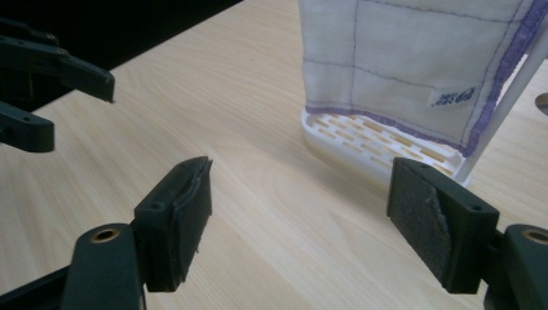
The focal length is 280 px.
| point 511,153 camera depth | 10 inches |
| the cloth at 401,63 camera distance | 7 inches |
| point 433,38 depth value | 6 inches |
